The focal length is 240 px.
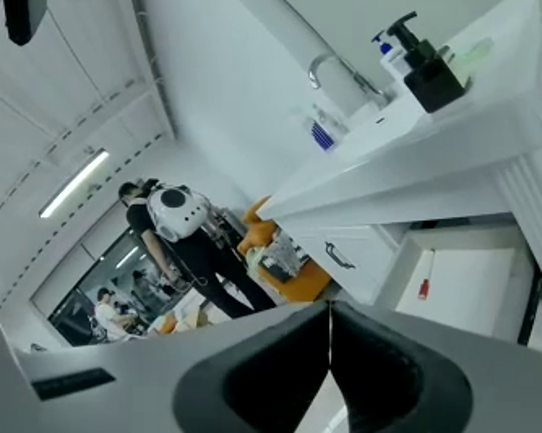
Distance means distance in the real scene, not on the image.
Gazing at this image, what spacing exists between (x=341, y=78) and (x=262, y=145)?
0.996 metres

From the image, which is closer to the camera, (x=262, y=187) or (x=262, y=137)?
(x=262, y=137)

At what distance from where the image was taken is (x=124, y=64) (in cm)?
228.9

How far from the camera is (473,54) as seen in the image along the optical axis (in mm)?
280

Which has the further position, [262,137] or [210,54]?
[262,137]

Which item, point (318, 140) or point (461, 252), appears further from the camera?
point (318, 140)

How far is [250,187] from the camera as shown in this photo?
3.262 m

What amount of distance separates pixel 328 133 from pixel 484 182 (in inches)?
32.67

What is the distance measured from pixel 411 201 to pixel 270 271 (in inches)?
45.34

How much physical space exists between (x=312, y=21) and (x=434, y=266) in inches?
42.17

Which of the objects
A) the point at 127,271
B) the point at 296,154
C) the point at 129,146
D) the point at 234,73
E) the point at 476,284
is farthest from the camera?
the point at 127,271

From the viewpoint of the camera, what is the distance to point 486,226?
28.4 centimetres

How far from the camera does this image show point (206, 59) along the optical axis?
146.9cm

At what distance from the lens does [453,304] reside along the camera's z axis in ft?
1.049

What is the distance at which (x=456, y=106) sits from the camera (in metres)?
0.224

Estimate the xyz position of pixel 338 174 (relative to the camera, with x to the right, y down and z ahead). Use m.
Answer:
(0.093, -0.059, 0.331)

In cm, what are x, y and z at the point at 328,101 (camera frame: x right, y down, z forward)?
(22.0, -46.8, 90.6)

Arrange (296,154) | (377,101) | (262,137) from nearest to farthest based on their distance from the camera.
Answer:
(377,101), (296,154), (262,137)

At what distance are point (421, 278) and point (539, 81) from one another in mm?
414

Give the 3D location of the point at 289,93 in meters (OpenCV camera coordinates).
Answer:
(0.071, -0.591, 1.094)

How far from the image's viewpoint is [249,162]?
245.8cm

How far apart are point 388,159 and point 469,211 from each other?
0.132m

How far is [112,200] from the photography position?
425.1 cm
